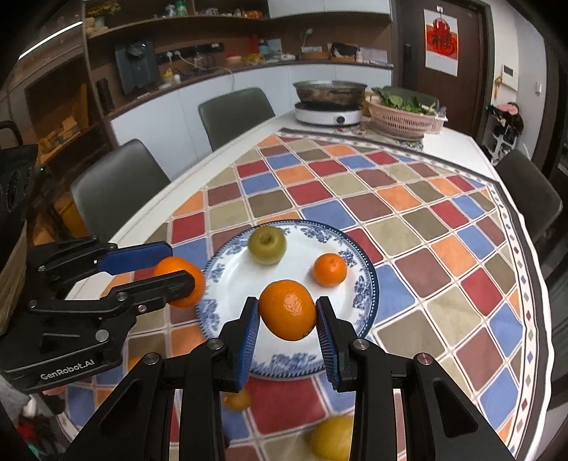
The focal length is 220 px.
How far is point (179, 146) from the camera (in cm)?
93.6
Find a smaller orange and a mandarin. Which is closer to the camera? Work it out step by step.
Smaller orange: pixel (330, 268), depth ~ 23.6 cm
Mandarin: pixel (287, 307), depth ~ 10.8 cm
Comparison: 10.8 < 23.6
Answer: mandarin
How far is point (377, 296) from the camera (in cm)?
22.3
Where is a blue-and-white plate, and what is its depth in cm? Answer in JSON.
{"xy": [235, 277], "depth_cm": 27.2}
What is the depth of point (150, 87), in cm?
86.6
